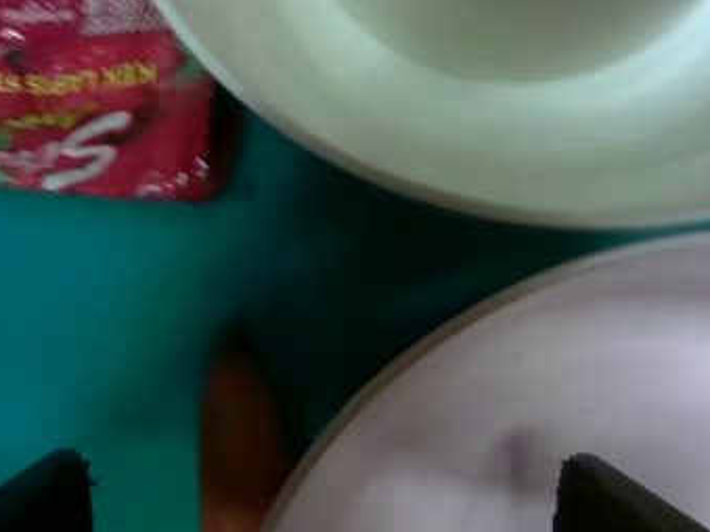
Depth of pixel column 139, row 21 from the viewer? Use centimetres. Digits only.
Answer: 11.3
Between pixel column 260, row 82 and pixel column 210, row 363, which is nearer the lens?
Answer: pixel column 260, row 82
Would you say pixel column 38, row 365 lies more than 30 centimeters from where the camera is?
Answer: no
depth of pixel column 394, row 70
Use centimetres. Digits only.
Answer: 11.9
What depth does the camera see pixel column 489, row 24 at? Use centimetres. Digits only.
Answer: 11.6
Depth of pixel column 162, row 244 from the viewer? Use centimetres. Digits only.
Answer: 12.6
